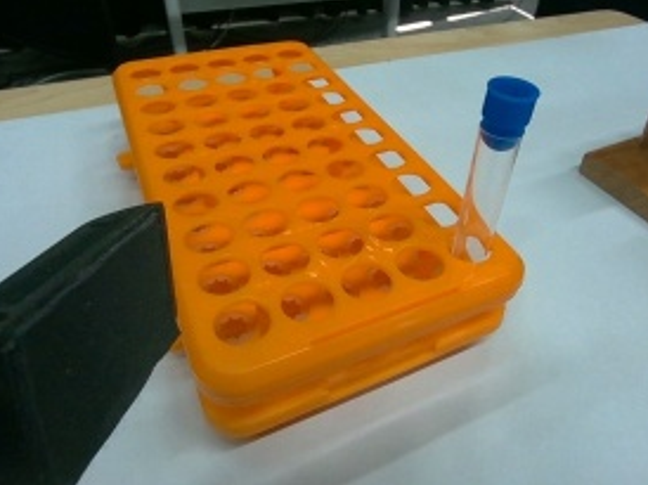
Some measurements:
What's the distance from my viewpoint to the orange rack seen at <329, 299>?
7.0 in.
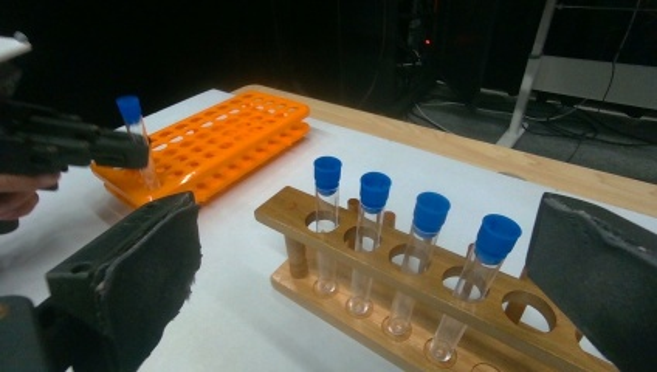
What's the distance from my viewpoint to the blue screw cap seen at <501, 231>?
5.7 in.
